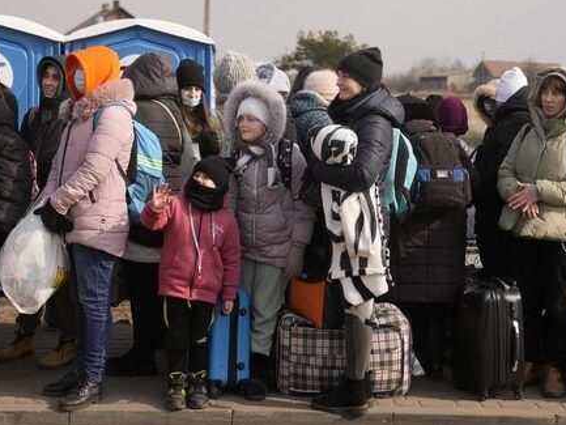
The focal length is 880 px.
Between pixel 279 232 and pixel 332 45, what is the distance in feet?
122

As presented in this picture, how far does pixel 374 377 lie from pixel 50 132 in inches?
94.4

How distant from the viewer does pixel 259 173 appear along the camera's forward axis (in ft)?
15.8

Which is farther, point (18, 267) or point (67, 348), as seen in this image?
point (67, 348)

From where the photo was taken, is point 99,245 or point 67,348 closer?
point 99,245

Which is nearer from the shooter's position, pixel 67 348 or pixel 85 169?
pixel 85 169

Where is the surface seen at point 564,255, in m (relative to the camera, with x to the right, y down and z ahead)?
(1.55, 0.24, 4.97)

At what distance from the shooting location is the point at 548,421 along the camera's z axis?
470cm

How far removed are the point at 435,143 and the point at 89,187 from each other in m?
1.94

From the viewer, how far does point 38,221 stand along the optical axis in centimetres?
465

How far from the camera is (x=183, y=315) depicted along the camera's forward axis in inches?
186

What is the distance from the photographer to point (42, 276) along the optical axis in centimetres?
460

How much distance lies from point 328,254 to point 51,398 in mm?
1709

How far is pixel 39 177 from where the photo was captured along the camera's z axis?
17.5ft

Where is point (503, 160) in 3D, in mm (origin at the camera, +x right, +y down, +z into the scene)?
(1289, -306, 5225)

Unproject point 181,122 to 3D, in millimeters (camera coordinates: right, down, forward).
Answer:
(-608, -538, 5245)

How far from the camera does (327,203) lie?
14.9 feet

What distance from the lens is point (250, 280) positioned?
4948 mm

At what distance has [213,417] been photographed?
463 cm

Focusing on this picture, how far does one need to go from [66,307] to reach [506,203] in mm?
2719

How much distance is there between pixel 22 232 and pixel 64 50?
12.2ft
